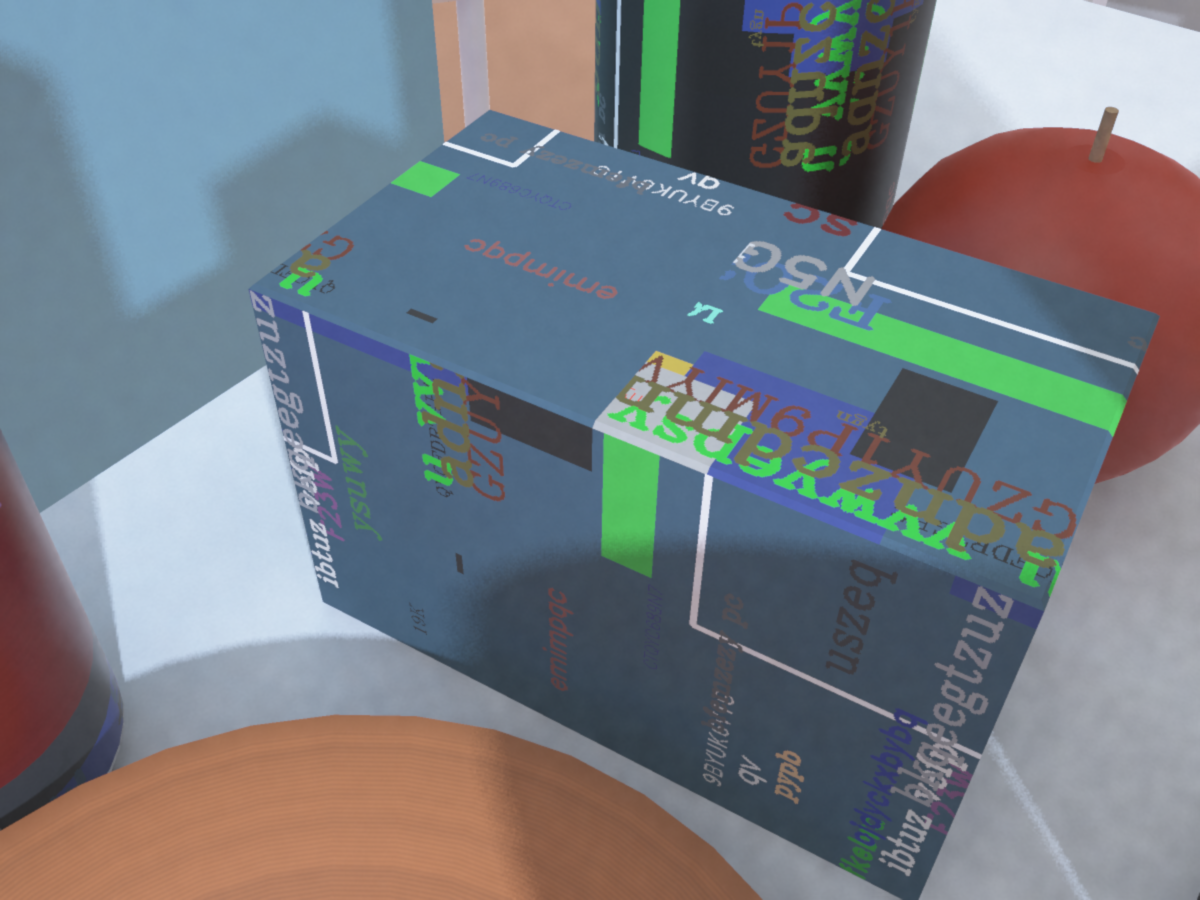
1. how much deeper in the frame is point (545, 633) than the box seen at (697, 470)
~4.4 cm
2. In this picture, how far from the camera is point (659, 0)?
~23.4 cm
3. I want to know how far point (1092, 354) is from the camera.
~17.1 cm
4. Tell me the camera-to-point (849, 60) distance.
~23.6 cm
